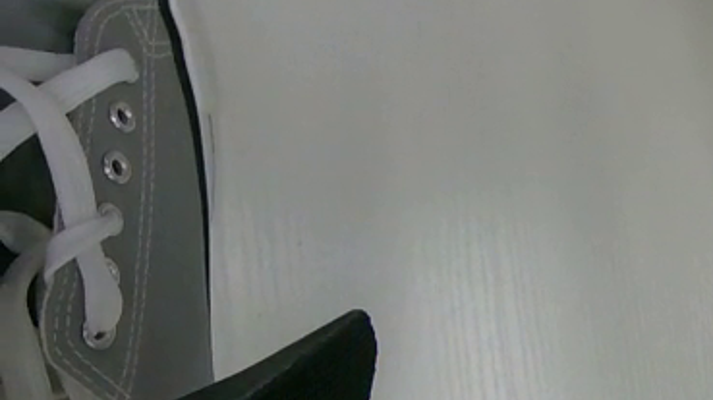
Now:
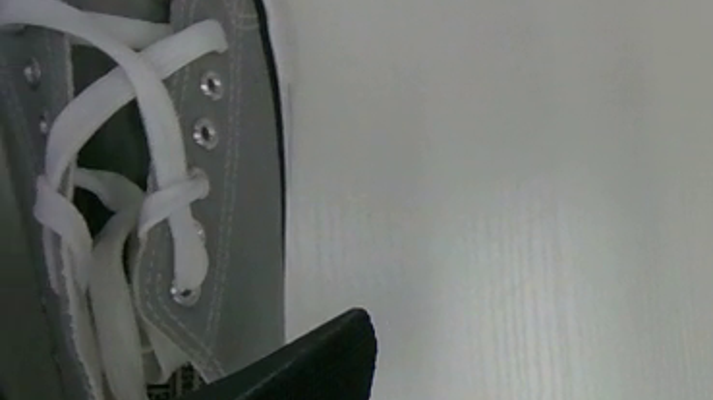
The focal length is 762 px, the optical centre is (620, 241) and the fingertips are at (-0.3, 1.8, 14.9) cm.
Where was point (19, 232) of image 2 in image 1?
out of view
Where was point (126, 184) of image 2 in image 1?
[30, 224]
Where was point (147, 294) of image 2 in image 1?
[56, 339]
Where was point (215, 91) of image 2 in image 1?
[126, 123]
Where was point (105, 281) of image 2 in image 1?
[9, 328]
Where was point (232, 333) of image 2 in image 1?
[152, 374]
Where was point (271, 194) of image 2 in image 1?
[192, 227]
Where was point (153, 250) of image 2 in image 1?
[61, 292]
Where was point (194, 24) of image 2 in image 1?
[100, 54]
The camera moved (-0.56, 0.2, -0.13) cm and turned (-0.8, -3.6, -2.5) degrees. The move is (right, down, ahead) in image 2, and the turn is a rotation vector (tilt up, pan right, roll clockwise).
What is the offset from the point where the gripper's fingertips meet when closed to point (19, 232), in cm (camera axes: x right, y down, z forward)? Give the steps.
In image 1: out of view, so can't triangulate
Estimated depth ≈ 22.6 cm
Right of the camera ≈ -18.1 cm
Down from the camera ≈ -0.3 cm
From the fingertips = (right, down, depth) − fingertips = (-18.1, -0.3, 22.6) − (-0.3, 1.8, 14.9) = (-17.8, -2.1, 7.7) cm
Between the fingers? no
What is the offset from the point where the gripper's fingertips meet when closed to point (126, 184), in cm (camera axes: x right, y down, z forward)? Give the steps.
In image 1: (30, 224)
Lens distortion: too large to triangulate
Estimated depth ≈ 20.3 cm
Right of the camera ≈ -13.3 cm
Down from the camera ≈ -1.6 cm
From the fingertips = (right, down, depth) − fingertips = (-13.3, -1.6, 20.3) − (-0.3, 1.8, 14.9) = (-13.0, -3.4, 5.4) cm
Between the fingers? no
